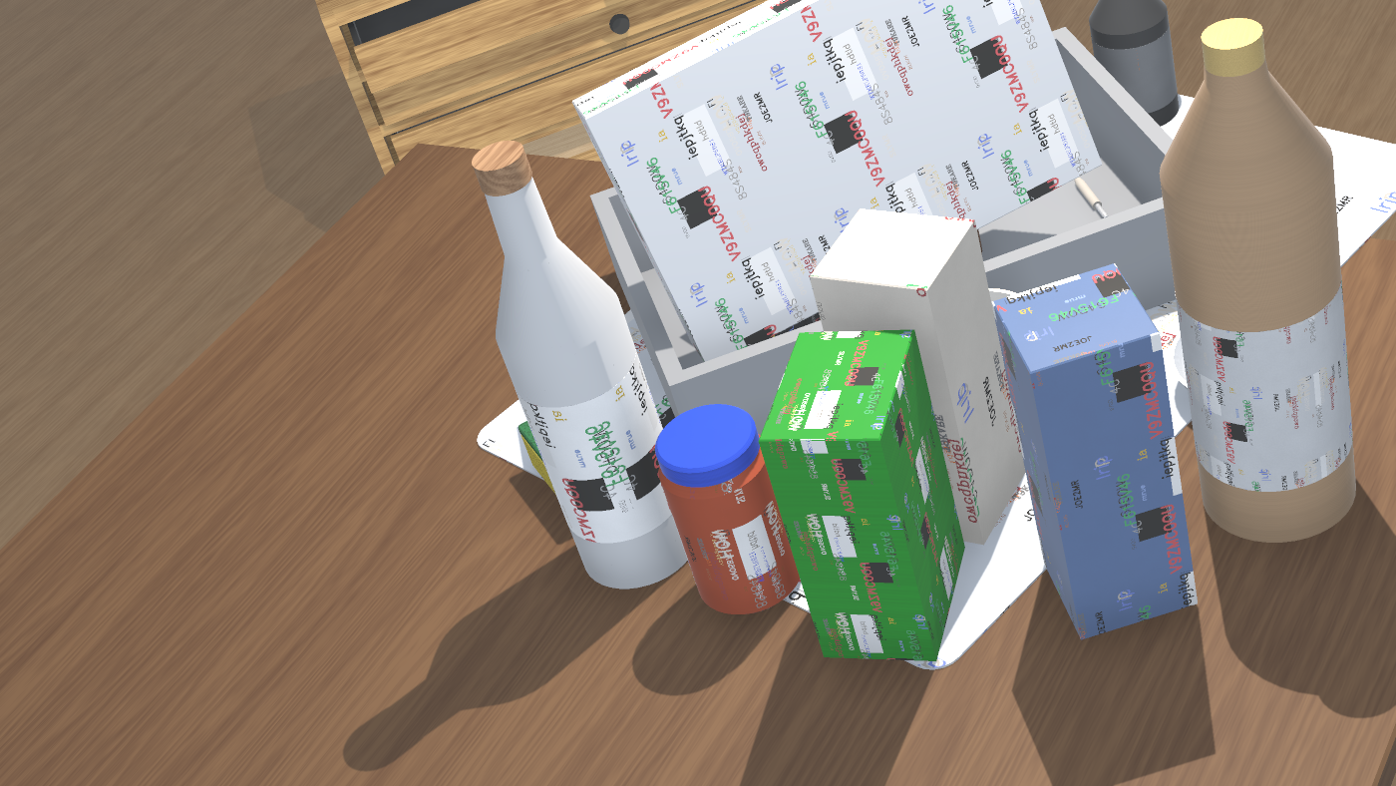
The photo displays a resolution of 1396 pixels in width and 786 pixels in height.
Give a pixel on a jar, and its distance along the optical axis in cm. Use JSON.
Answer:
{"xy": [726, 509], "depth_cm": 116.8}

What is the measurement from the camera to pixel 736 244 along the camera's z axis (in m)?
1.312

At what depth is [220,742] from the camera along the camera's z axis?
1.258 metres

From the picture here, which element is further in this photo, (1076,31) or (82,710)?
(1076,31)

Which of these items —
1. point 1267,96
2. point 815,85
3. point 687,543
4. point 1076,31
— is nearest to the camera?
point 1267,96

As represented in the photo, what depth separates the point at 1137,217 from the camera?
1.315 metres

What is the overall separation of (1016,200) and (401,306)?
51.6 cm

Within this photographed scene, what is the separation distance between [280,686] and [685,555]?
27.0 cm

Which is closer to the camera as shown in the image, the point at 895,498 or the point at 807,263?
the point at 895,498

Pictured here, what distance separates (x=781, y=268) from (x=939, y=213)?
0.112 meters

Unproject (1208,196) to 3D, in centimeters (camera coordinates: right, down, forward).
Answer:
(26.1, -10.1, 103.5)

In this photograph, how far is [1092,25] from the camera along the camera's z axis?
1496 mm

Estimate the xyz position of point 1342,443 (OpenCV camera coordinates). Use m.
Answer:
(0.363, 0.028, 1.139)

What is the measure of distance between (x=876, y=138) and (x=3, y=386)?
6.732ft

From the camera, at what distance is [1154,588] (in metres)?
1.129

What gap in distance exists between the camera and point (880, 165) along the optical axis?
1.315 meters

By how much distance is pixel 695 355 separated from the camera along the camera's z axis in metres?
1.442

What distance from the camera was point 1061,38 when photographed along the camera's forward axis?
4.966 ft
